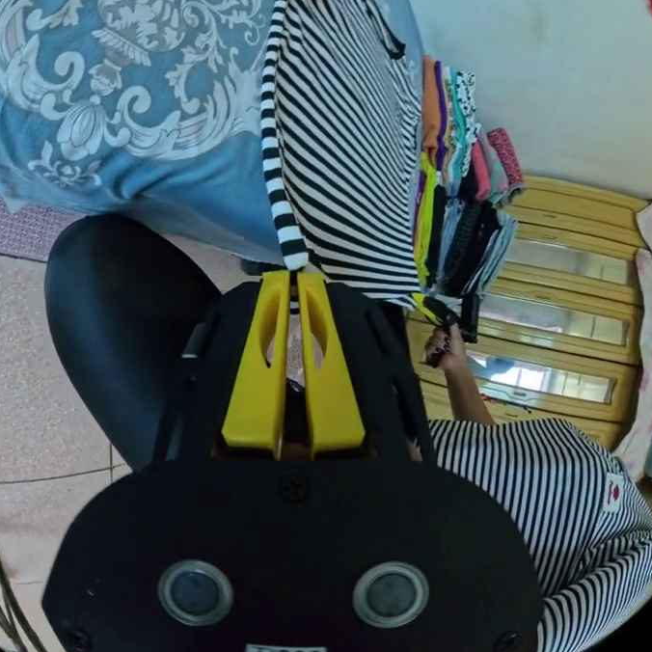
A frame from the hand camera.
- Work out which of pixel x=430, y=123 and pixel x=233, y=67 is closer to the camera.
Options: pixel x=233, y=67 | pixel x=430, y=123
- pixel x=233, y=67
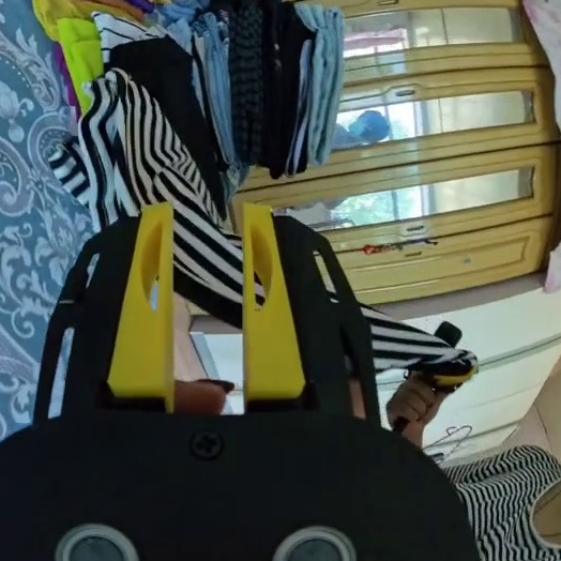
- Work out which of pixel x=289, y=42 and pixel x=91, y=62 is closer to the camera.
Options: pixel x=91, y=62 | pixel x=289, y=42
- pixel x=91, y=62
